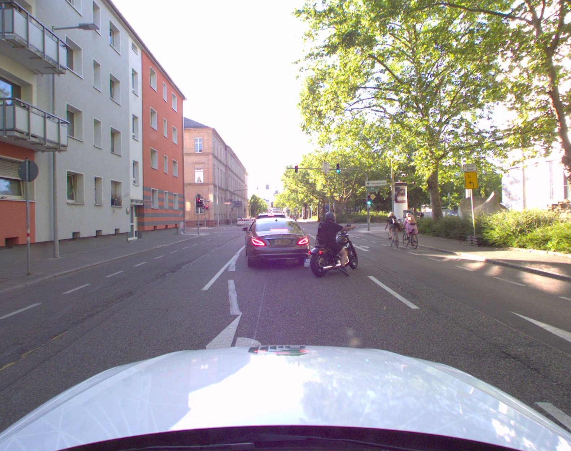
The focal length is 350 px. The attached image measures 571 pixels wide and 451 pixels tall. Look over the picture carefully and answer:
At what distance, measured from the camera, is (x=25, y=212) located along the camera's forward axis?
1144 centimetres

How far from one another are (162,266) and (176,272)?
5.09 ft

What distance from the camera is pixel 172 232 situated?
2830cm

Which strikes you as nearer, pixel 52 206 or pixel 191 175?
pixel 52 206

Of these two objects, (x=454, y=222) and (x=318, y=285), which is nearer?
(x=318, y=285)

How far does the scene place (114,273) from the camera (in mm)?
9874

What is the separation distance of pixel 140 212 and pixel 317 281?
17367 mm

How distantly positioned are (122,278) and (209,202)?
39.9 metres

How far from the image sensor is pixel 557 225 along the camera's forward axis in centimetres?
1216

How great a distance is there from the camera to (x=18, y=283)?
853 cm

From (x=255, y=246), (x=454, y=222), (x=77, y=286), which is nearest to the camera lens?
(x=77, y=286)

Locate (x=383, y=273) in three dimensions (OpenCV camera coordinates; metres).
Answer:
(2.46, 1.19, 9.12)

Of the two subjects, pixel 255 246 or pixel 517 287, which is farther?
pixel 255 246

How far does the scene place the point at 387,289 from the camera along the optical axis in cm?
712

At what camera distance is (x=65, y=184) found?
13714 mm

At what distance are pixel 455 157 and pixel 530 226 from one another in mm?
10559

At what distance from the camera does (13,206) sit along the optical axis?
35.9 feet

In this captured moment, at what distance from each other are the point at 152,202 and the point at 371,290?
708 inches

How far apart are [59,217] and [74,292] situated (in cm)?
737

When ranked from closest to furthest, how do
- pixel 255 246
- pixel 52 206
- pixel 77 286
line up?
pixel 77 286 < pixel 255 246 < pixel 52 206

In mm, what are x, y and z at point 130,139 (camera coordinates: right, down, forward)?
(-9196, -5043, 20092)

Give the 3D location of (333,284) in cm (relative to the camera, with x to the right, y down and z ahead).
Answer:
(101, 125, 771)

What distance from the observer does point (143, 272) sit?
1002 cm
